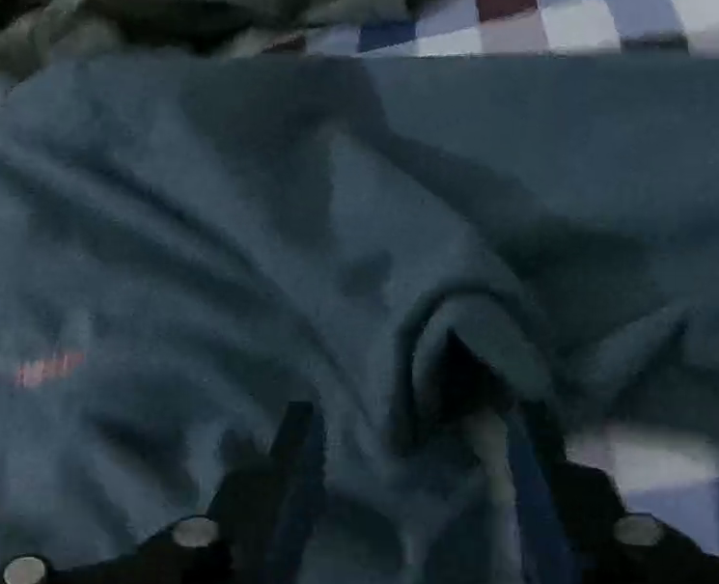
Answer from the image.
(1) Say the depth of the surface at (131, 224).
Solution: 16.4cm
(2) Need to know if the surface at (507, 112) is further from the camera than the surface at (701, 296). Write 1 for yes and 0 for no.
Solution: 1
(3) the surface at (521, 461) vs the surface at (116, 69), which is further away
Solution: the surface at (116, 69)
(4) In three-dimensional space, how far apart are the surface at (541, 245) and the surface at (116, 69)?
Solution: 14.6cm
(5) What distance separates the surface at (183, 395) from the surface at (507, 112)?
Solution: 11.7cm
